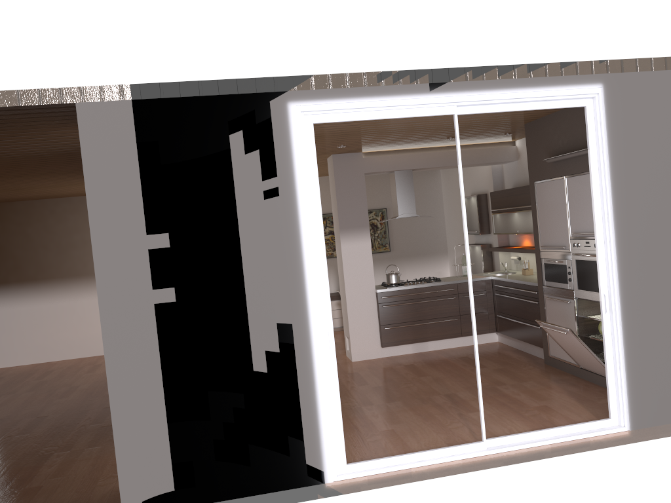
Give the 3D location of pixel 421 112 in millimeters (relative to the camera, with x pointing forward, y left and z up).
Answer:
(4111, -610, 980)

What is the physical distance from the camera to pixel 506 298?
24.4ft

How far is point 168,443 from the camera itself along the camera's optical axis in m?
3.83

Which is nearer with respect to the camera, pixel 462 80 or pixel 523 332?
pixel 462 80

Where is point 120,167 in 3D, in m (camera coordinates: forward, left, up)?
(3.74, 1.38, 0.54)

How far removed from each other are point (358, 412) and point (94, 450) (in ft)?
7.85

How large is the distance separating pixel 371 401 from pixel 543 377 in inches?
72.1

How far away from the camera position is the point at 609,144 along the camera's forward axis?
4.34 m

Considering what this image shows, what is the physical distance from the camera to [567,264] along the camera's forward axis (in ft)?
19.4

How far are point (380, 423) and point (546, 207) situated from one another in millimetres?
2929

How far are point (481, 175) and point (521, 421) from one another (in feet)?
15.4

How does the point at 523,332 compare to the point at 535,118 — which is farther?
the point at 523,332

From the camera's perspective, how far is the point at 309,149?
3.98 metres

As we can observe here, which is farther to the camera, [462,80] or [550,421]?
[550,421]

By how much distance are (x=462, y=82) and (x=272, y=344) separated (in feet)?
7.46

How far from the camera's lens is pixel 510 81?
4.19 meters

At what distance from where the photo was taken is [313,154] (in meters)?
3.99

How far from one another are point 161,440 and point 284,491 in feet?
2.96

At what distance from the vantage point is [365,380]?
21.7ft

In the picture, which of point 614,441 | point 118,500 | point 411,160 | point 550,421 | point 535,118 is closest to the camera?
point 118,500

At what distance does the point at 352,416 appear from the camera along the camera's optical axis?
5394mm

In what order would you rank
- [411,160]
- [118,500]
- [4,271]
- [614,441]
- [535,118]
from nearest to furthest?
1. [118,500]
2. [614,441]
3. [535,118]
4. [411,160]
5. [4,271]

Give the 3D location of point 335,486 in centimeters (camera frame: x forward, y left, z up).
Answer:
(403, 0, -163)
